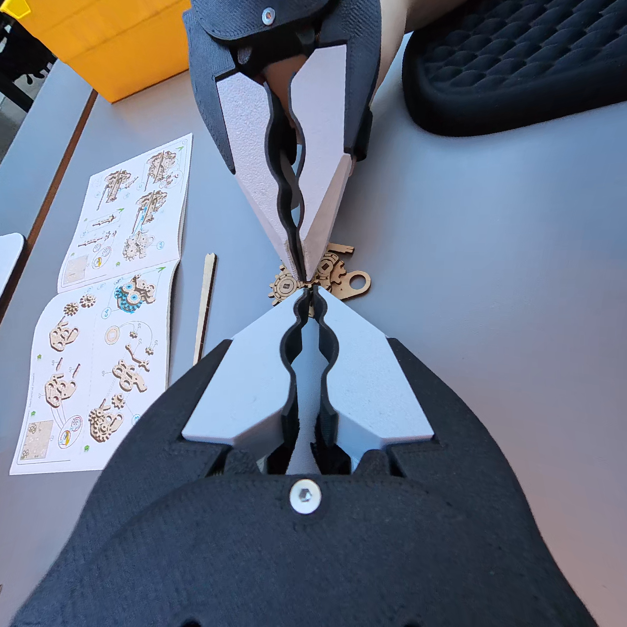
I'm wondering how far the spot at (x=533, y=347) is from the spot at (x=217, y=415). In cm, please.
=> 14.4cm
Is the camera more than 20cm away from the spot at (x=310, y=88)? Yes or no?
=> No
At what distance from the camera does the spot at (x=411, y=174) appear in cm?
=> 18.0cm
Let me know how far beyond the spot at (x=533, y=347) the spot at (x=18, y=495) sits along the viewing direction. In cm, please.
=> 6.3cm
